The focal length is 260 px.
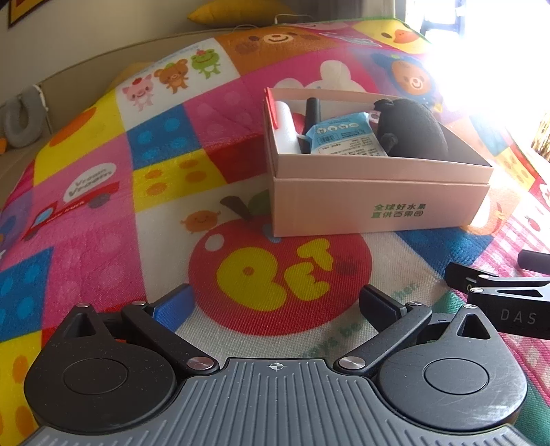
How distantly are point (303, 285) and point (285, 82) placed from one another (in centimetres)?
31.1

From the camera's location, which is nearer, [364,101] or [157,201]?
[157,201]

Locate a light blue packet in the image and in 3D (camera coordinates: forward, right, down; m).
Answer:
(339,136), at (0.208, 0.056, -0.078)

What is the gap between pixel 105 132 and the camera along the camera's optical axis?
31.4 centimetres

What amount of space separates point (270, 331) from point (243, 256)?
0.201ft

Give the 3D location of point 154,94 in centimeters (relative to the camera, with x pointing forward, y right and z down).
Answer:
(32.9, -18.6, -20.5)

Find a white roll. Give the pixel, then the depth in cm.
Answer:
(286, 127), 24.2 cm

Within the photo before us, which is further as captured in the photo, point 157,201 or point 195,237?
point 157,201

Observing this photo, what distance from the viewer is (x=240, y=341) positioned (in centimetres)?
13.6

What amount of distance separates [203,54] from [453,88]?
18.71 inches

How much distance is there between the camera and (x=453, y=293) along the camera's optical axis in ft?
0.510

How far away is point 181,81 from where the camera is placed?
0.335 meters

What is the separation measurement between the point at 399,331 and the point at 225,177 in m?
0.233

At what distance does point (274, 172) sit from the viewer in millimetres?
167

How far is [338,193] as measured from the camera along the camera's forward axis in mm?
169

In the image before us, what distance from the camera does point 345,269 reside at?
0.578 feet

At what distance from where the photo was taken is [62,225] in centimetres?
21.2

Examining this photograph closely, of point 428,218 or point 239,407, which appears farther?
point 428,218

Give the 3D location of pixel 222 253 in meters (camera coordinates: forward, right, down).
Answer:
(0.186, -0.039, 0.020)
